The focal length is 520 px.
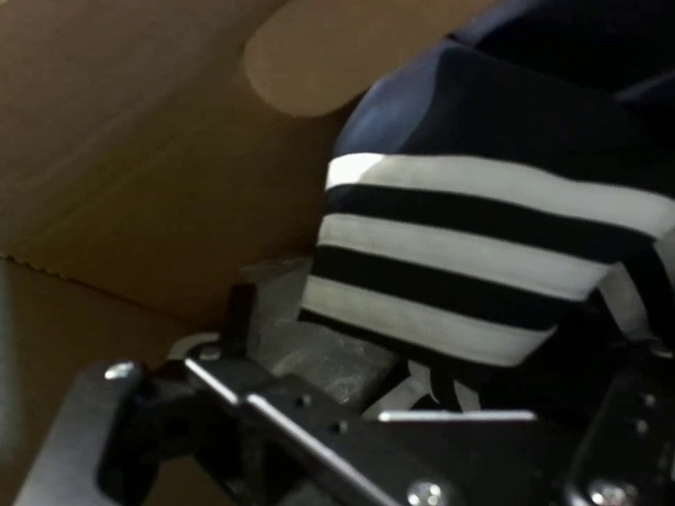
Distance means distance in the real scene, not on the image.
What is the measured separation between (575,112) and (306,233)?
0.127 m

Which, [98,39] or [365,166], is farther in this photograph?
[365,166]

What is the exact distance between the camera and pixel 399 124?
145 millimetres

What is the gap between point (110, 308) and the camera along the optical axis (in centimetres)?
20.0

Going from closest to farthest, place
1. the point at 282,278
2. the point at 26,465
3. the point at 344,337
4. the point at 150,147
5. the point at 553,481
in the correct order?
the point at 553,481 < the point at 26,465 < the point at 150,147 < the point at 344,337 < the point at 282,278

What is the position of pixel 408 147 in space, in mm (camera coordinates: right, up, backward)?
(19, 29, -142)

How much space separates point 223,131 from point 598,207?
0.349 feet

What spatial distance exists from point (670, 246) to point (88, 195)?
6.33 inches

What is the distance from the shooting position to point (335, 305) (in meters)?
0.147

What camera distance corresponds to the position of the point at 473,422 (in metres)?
0.099

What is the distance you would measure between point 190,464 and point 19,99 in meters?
0.143

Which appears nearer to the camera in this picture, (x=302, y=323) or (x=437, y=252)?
(x=437, y=252)

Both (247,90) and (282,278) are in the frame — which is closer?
(247,90)

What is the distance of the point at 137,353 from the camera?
0.202 m

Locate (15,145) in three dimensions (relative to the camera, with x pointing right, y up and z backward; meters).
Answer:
(-0.085, 0.028, -0.132)

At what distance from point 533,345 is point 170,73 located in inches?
4.58

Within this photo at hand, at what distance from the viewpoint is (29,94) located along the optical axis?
0.123 meters

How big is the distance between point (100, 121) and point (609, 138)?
132 millimetres

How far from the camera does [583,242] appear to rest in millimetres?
125

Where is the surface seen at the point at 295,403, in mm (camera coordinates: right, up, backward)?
(-8, -27, -91)

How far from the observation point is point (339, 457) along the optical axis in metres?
0.079

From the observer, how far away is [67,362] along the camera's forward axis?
164 millimetres

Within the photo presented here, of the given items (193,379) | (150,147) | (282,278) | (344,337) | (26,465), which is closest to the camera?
(193,379)
